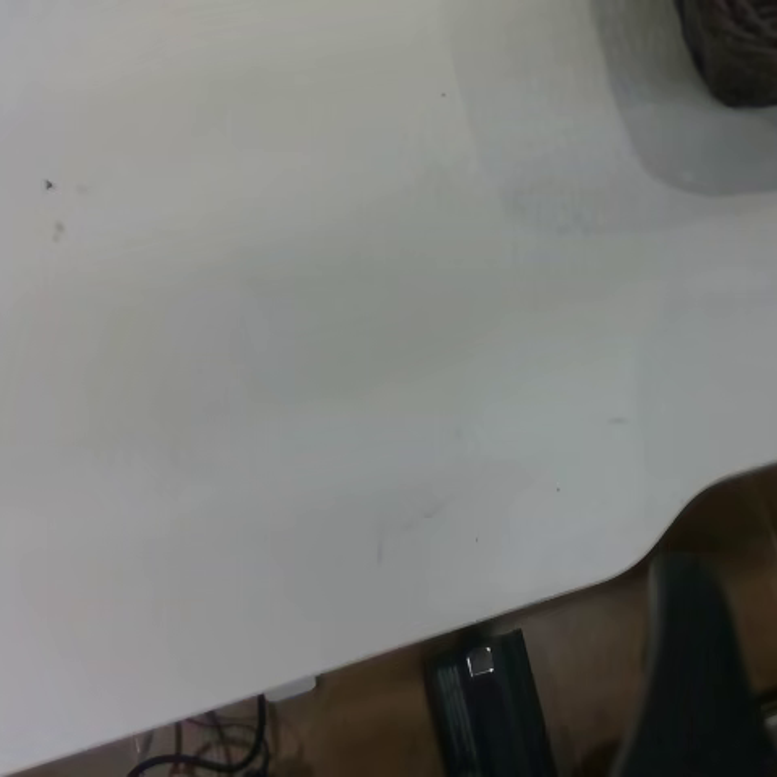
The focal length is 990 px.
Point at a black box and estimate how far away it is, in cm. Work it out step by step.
Location: (486, 713)
Edges: (435, 726), (539, 701)
Apparent span = sqrt((539 - 435)^2 + (726 - 701)^2) = 107 px
Real span: about 12.2 cm
Depth = focal length * real span / apparent span = 990 * 12.2 / 107 = 112.9 cm
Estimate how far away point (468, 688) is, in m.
1.13
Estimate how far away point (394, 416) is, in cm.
41.3
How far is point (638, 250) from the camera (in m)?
0.44
